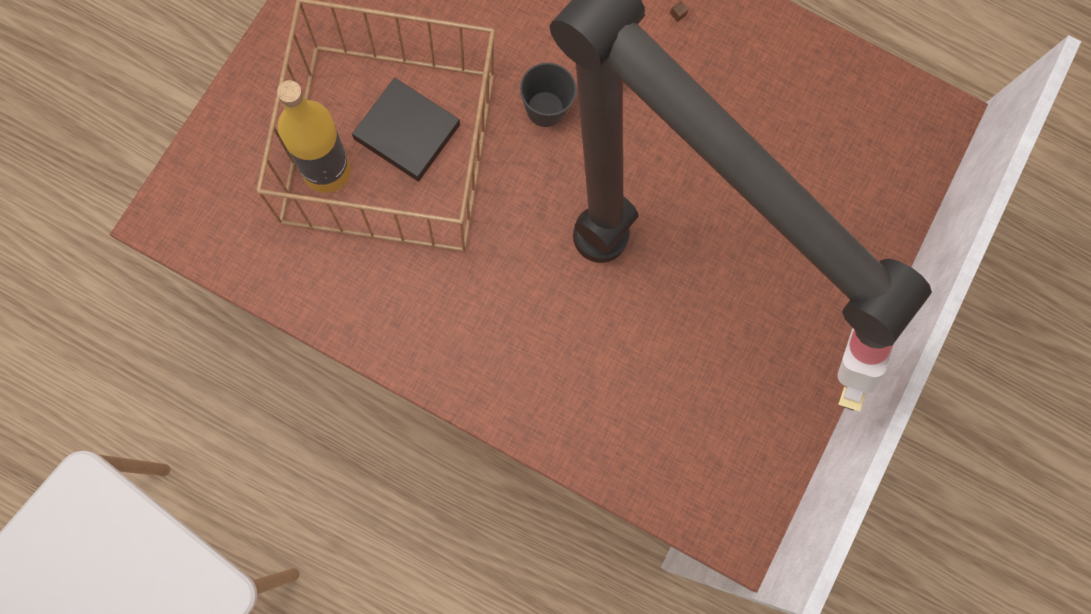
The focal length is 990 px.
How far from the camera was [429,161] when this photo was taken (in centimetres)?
155.3

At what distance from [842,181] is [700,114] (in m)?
0.694

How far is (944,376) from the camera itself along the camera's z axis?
7.844ft

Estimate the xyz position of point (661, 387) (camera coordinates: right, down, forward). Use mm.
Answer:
(179, 125, 1523)

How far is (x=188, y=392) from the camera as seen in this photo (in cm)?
228.0

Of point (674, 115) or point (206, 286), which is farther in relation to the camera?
point (206, 286)

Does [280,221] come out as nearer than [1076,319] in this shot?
Yes

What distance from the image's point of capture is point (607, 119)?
3.716ft

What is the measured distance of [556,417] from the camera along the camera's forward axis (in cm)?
150.4

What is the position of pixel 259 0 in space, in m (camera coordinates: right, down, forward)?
(-0.722, -0.773, 2.485)

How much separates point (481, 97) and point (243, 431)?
3.901ft

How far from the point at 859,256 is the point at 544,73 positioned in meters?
0.683

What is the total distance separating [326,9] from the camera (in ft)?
5.304

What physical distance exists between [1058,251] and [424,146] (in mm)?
1745

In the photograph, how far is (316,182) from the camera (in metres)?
1.508

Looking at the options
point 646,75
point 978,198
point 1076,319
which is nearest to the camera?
point 646,75

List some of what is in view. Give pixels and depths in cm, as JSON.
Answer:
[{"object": "cup", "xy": [547, 93], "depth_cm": 160.5}, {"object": "box", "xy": [406, 129], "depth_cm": 155.5}]

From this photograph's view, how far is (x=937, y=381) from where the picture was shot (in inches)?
94.00
